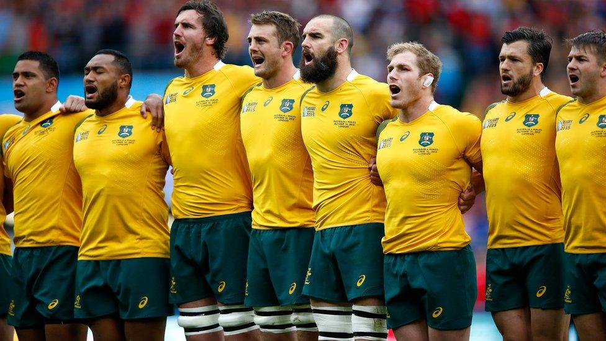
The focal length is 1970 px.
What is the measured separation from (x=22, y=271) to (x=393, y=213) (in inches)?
177

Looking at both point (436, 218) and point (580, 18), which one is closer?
point (436, 218)

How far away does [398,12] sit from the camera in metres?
35.6

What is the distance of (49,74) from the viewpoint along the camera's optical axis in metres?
19.2

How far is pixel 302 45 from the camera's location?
54.6ft

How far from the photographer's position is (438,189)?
15148 millimetres

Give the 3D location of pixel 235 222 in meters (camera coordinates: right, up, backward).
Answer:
(-0.57, -0.44, -16.78)

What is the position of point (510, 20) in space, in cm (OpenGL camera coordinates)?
(365, 263, -3466)

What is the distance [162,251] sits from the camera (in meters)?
17.2

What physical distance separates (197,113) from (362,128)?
169 centimetres

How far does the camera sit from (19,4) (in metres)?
37.6

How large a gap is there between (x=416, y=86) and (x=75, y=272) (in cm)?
424

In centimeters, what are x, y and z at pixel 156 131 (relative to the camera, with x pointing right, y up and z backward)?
(-129, 34, -1741)

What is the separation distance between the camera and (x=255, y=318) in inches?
652

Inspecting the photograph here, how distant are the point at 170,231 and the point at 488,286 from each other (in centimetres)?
337

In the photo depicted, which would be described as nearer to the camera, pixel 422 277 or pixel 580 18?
pixel 422 277

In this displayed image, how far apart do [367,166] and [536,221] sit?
1.57 meters

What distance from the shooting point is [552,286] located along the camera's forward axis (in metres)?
15.0

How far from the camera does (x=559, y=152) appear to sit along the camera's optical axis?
14.6 meters

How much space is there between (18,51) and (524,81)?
68.4 ft

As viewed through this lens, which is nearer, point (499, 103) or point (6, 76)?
point (499, 103)
